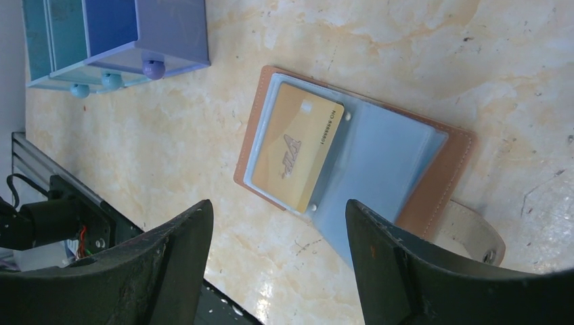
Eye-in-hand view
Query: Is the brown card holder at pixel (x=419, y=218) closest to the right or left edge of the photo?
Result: right
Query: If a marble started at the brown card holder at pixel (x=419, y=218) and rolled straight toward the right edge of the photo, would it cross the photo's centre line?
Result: no
